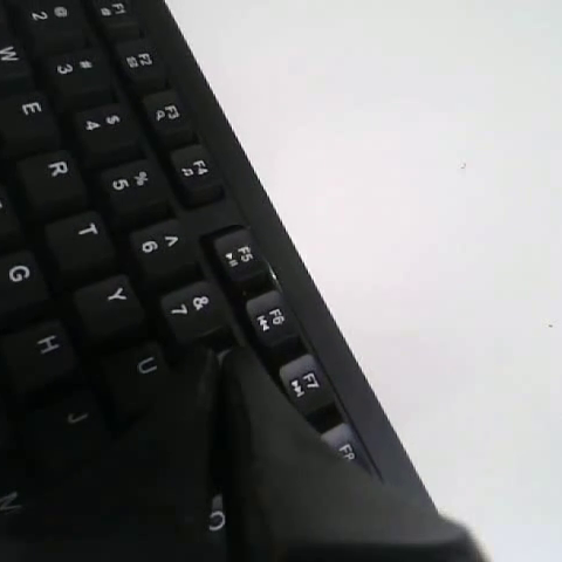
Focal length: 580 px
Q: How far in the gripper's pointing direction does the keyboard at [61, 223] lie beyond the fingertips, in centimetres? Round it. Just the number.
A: 4
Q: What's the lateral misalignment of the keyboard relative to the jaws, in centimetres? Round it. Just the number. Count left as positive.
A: 4
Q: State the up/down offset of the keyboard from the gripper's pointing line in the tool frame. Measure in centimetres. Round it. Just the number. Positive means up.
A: 3
